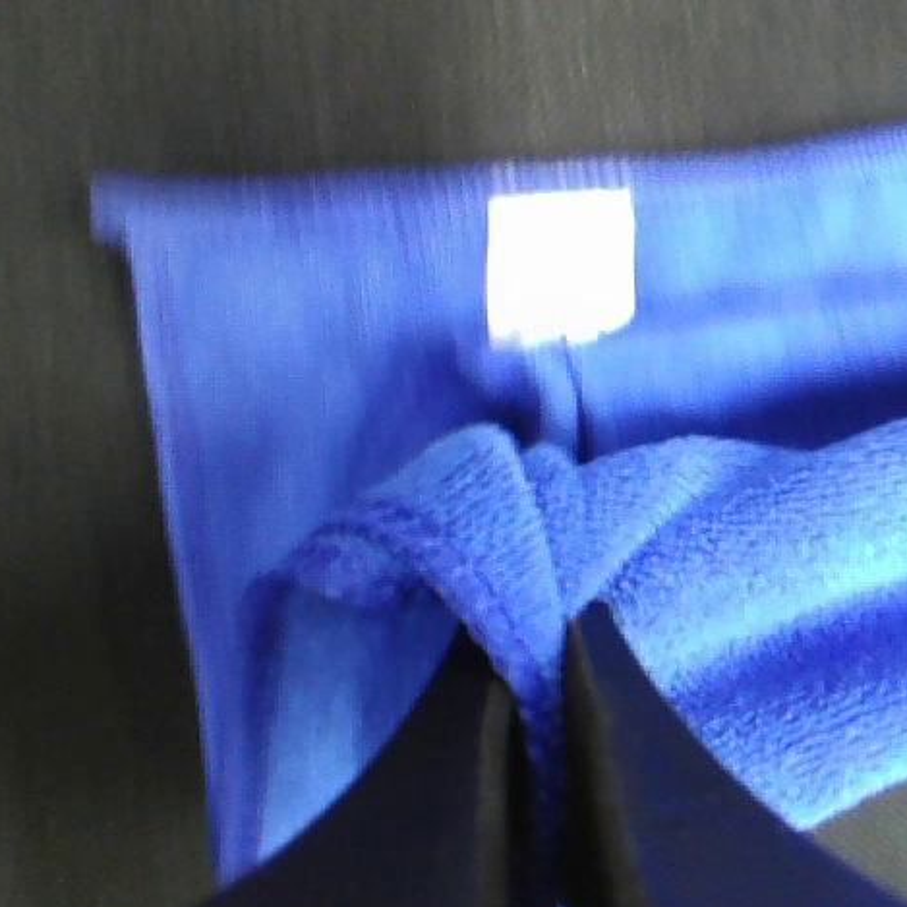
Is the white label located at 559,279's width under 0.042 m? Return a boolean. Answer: True
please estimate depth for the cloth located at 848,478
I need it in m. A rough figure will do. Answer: 0.17 m.
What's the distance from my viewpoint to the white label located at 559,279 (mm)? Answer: Depth: 162 mm.
